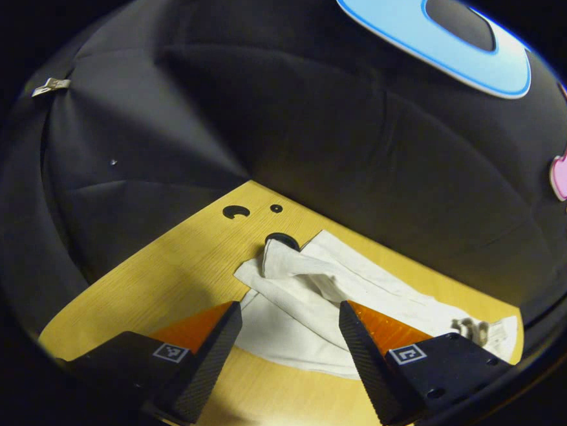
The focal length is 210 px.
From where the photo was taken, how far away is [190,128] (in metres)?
0.333

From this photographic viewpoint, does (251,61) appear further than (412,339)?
Yes

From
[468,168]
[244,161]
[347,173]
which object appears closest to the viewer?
[468,168]

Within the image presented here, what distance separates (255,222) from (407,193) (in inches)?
9.81

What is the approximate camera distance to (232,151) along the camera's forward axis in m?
0.370

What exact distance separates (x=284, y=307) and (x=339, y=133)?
0.263 metres

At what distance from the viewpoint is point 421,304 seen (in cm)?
25.6

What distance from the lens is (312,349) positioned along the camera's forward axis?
17.5 centimetres

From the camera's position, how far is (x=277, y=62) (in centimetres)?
20.7

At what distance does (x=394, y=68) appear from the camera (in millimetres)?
155

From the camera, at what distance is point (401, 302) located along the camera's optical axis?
25.5 centimetres

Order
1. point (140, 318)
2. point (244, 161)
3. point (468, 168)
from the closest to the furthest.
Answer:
point (140, 318), point (468, 168), point (244, 161)

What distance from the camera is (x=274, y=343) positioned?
0.176 metres

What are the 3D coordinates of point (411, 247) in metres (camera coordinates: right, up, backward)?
(0.254, -0.079, -0.350)

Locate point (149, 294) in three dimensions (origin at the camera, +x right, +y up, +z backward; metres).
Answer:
(-0.149, -0.102, -0.177)

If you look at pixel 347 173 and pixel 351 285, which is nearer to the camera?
pixel 351 285

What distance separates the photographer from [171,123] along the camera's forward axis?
1.043 ft

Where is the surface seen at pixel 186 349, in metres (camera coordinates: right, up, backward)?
(-0.047, -0.073, -0.070)

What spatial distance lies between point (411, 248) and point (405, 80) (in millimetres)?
341

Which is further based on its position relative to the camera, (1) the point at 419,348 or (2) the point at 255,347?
(2) the point at 255,347

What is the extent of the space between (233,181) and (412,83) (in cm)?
38.4

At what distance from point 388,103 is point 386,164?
0.325 ft

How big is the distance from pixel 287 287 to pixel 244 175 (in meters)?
0.275
